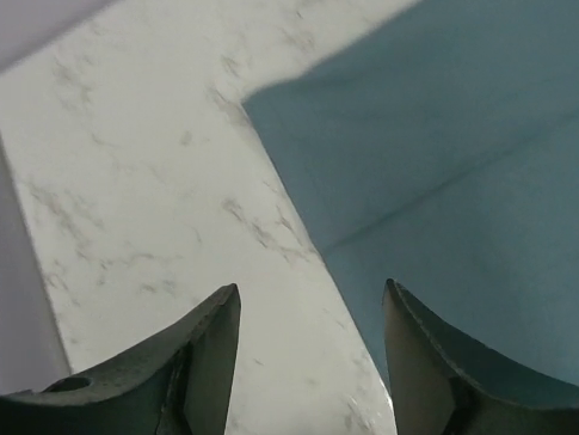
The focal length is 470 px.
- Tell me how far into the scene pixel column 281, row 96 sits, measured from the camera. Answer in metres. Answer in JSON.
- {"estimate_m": 0.396}
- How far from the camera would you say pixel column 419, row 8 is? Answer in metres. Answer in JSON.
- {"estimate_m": 0.371}
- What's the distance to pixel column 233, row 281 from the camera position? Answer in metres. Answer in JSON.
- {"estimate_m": 0.386}
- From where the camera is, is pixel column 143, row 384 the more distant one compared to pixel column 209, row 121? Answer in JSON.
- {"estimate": false}
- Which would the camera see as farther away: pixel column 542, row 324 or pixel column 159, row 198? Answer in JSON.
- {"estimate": "pixel column 159, row 198"}
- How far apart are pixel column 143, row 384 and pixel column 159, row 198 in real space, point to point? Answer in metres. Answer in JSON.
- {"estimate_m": 0.357}
